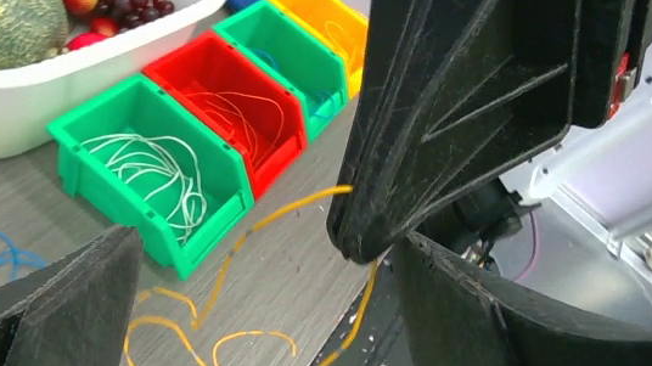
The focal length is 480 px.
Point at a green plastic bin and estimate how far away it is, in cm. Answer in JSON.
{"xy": [133, 107], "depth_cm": 50.8}
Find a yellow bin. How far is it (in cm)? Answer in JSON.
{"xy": [305, 0], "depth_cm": 73.7}
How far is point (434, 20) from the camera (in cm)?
11.6
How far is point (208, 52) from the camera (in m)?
0.569
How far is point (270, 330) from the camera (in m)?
0.477
